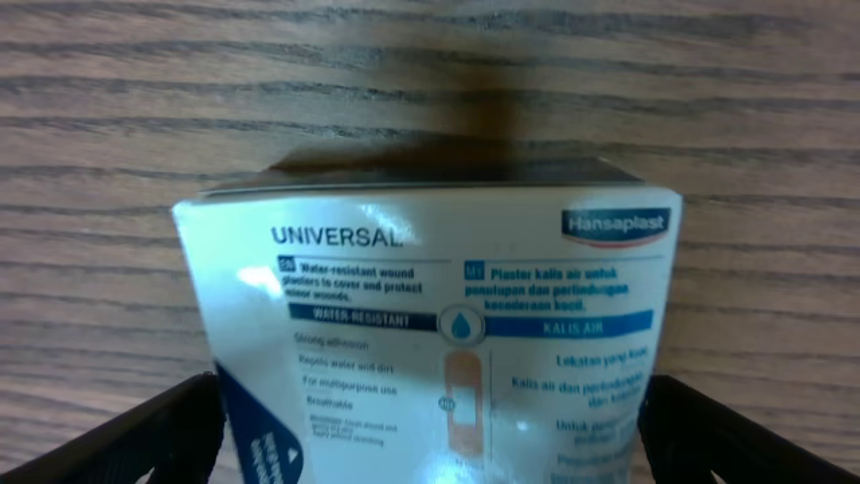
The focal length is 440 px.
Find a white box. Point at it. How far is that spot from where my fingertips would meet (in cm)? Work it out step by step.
Where the fingertips would meet: pixel (425, 400), depth: about 9.5 cm
White box: pixel (432, 308), depth: about 7.3 cm
Ahead = object depth - fingertip depth = 7.3 - 9.5 = -2.2 cm
Right of the fingertips: about 0.1 cm
Down from the fingertips: about -2.3 cm
Total distance = sqrt(ahead^2 + right^2 + down^2) = sqrt((-2.2)^2 + 0.1^2 + (-2.3)^2) = 3.2 cm
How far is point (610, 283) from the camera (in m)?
0.069
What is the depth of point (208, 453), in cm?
9.0
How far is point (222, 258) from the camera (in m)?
0.074
